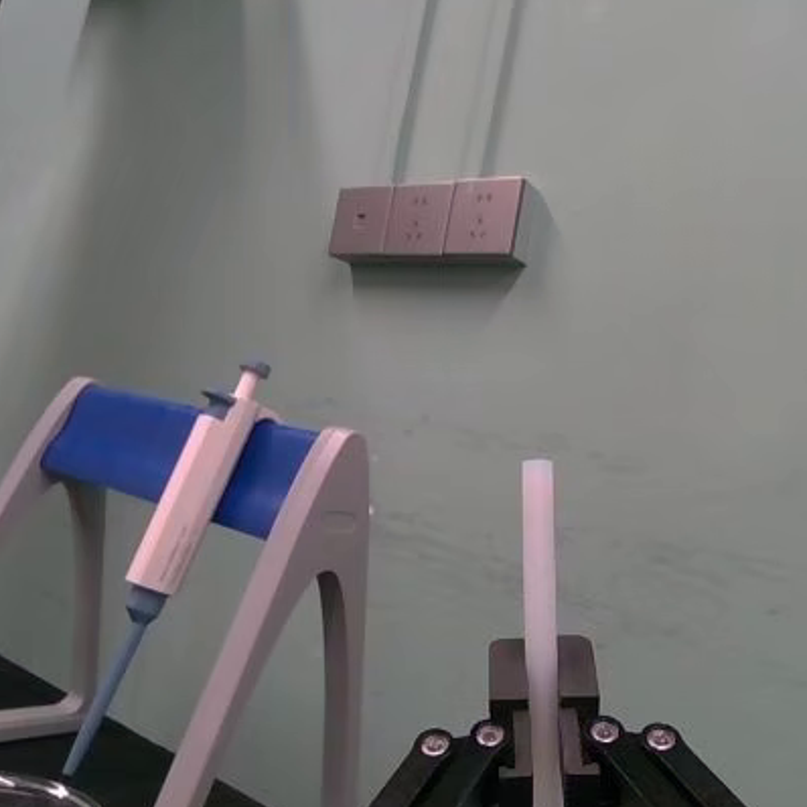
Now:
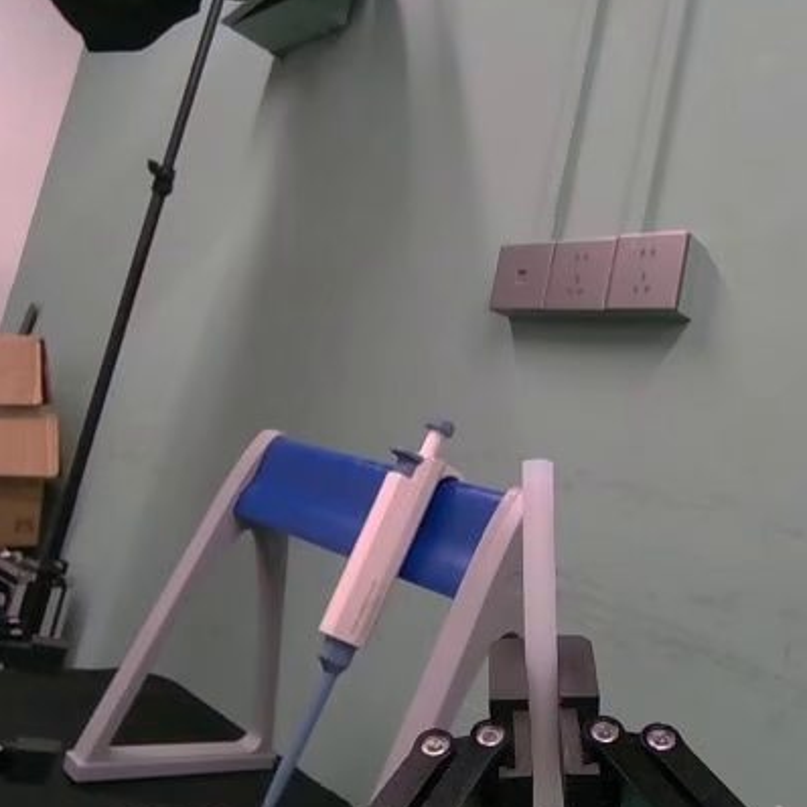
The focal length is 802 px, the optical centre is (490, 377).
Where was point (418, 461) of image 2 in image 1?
[231, 403]
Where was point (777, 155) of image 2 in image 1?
[609, 103]
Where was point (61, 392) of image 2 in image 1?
out of view
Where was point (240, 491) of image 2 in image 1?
[47, 443]
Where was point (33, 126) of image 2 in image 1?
out of view
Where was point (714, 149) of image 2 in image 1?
[550, 95]
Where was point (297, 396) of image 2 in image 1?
[128, 346]
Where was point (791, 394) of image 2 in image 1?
[619, 336]
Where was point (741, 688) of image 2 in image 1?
[570, 618]
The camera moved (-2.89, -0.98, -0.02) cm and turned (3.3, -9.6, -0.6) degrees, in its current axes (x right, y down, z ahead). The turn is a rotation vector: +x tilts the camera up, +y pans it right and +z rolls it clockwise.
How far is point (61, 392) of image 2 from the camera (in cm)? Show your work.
Match in image 1: out of view, so can't triangulate
Depth by eye ~ 198.7 cm
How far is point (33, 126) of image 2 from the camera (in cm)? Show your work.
Match in image 1: out of view, so can't triangulate
Depth by eye ~ 245.3 cm
